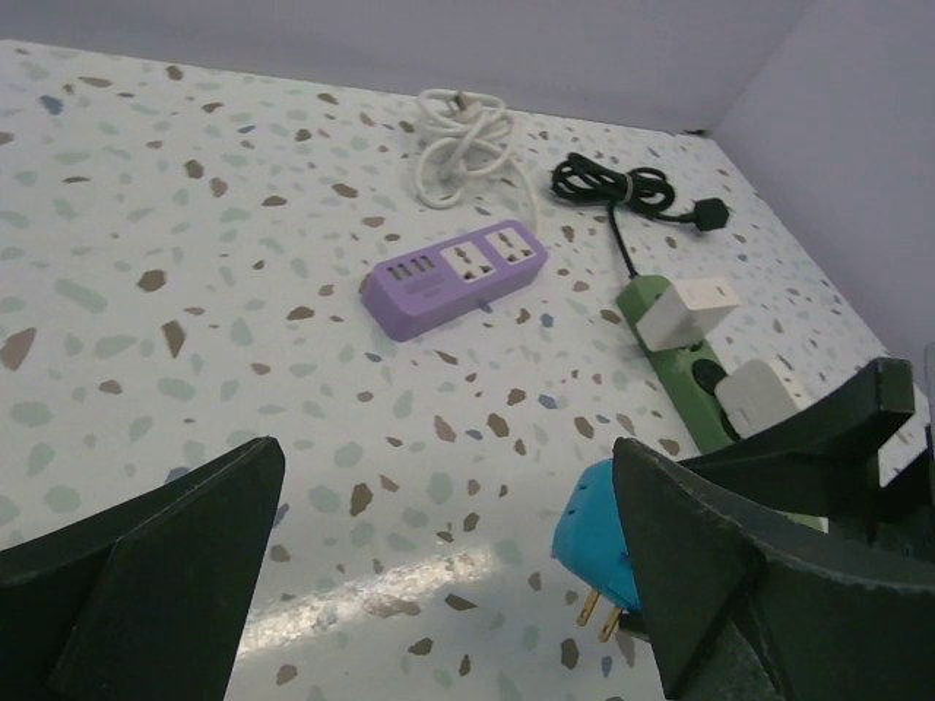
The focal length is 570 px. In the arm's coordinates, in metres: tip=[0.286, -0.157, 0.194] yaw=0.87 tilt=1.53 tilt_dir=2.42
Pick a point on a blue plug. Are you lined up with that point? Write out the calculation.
Blue plug: pixel (589, 544)
Spot straight below the gripper: (325, 622)
Offset right in the picture ≈ 0.088 m
Offset up in the picture ≈ 0.012 m
Picture right, in the arm's axes = (cos(yaw), sin(yaw)) = (cos(0.87), sin(0.87)) = (0.645, 0.764)
Picture up, in the arm's axes = (-sin(yaw), cos(yaw)) = (-0.764, 0.645)
Move = offset right × picture right + offset up × picture up = 0.088 × (0.645, 0.764) + 0.012 × (-0.764, 0.645) = (0.048, 0.075) m
Target = tip + move = (0.286, -0.157) + (0.048, 0.075) = (0.334, -0.082) m
Length of the move = √(0.048² + 0.075²) = 0.089 m
Lined up (within 0.02 m)? 0.089 ≥ 0.02, so no
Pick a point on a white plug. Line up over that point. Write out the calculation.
White plug: pixel (690, 307)
Spot straight below the gripper: (325, 622)
Offset right in the picture ≈ 0.215 m
Offset up in the picture ≈ 0.212 m
Picture right, in the arm's axes = (cos(yaw), sin(yaw)) = (cos(0.87), sin(0.87)) = (0.645, 0.764)
Picture up, in the arm's axes = (-sin(yaw), cos(yaw)) = (-0.764, 0.645)
Move = offset right × picture right + offset up × picture up = 0.215 × (0.645, 0.764) + 0.212 × (-0.764, 0.645) = (-0.023, 0.301) m
Target = tip + move = (0.286, -0.157) + (-0.023, 0.301) = (0.263, 0.144) m
Length of the move = √((-0.023)² + 0.301²) = 0.302 m
Lined up before moving (within 0.02 m)? 0.302 ≥ 0.02, so no
